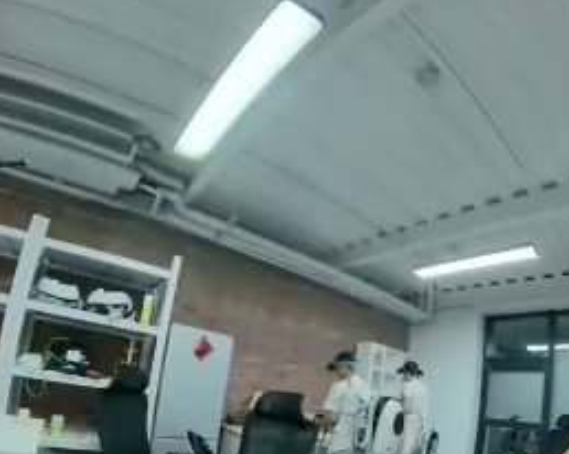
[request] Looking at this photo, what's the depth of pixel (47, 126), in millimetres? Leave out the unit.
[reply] 2233
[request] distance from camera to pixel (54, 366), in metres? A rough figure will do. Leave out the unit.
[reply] 1.84
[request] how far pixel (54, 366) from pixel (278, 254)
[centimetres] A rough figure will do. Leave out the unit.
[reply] 229
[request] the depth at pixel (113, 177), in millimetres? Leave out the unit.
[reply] 2691
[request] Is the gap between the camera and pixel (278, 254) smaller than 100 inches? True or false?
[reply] false
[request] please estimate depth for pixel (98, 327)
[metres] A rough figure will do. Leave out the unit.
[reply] 2.29
